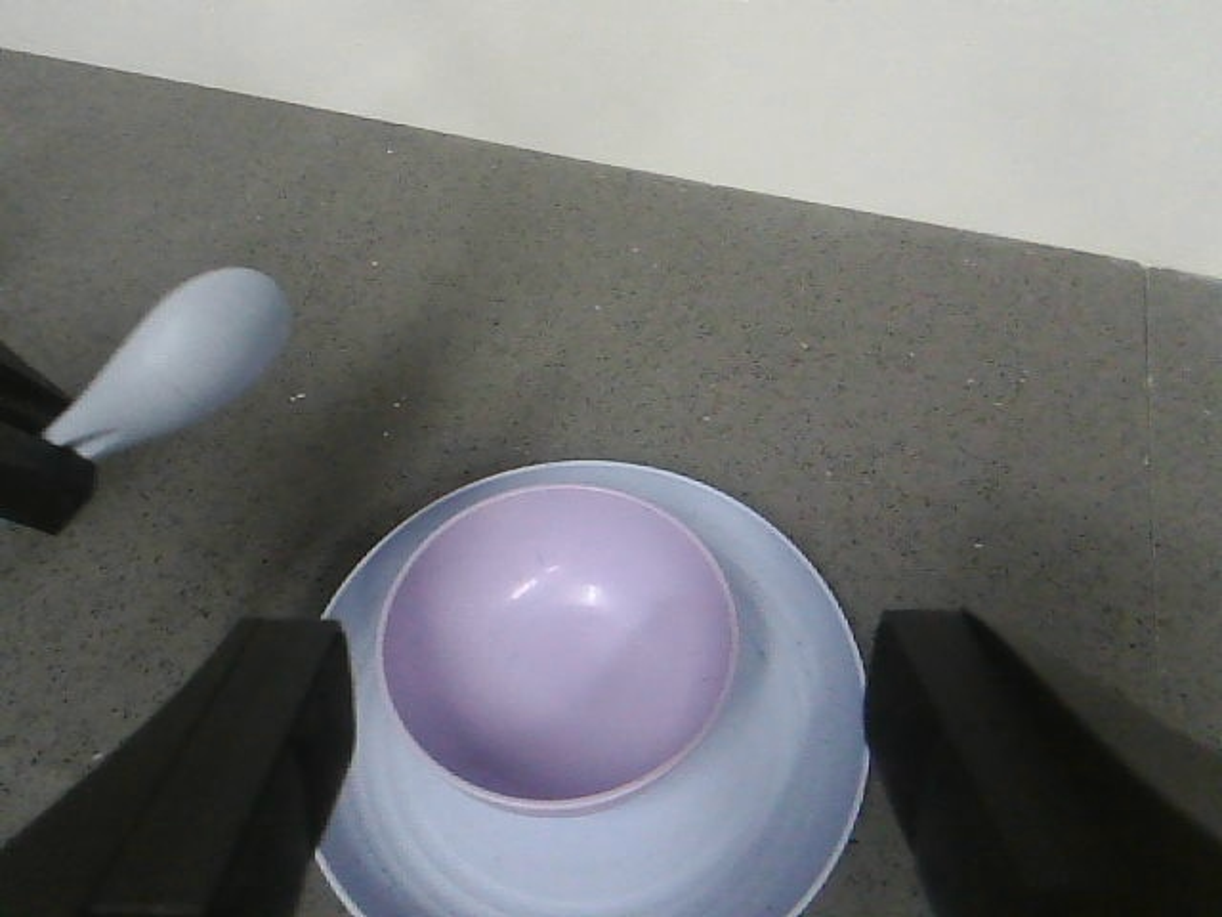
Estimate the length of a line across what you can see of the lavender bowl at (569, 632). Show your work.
Real size ≈ 12.7 cm
Edge pixels: (439, 763), (678, 524)
Size in the image = √((678 - 439)² + (763 - 524)²) = 338 px
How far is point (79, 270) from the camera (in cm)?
58.6
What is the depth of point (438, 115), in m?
0.688
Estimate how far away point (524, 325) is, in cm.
55.1
